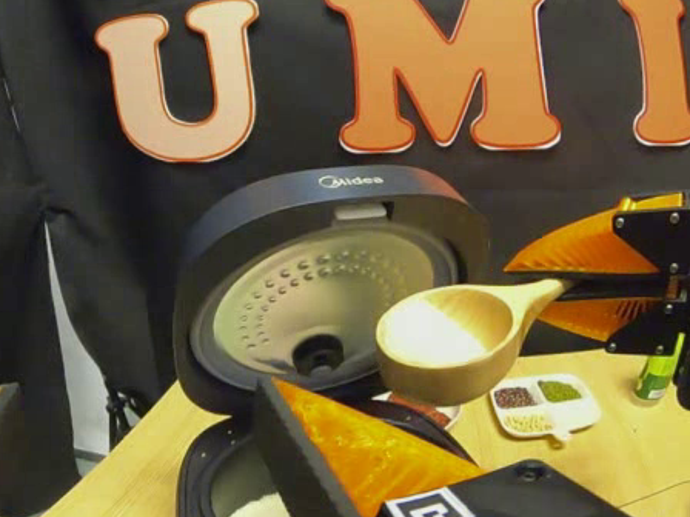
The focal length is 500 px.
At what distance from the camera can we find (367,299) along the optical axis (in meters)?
0.372

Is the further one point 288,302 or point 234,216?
point 288,302

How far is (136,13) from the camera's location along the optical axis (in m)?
0.714

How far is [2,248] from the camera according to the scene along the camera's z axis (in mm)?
736

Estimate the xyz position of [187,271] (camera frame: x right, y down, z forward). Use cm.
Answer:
(-9.2, 0.9, 28.1)

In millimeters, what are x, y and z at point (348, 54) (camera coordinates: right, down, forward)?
(27, -343, 705)

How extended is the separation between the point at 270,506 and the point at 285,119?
0.620 m

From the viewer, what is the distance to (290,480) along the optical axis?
120mm

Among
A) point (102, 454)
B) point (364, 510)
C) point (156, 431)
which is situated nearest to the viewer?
point (364, 510)

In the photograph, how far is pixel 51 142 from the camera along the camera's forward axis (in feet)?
2.689

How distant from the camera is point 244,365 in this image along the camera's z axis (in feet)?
1.276

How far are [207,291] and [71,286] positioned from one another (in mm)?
831

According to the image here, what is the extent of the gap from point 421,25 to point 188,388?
2.084 feet

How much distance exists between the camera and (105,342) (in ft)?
3.399

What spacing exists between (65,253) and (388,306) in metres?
0.826

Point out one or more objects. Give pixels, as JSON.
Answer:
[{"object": "wooden spoon", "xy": [447, 339]}]

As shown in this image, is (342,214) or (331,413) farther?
(342,214)

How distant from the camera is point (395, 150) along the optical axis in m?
0.744
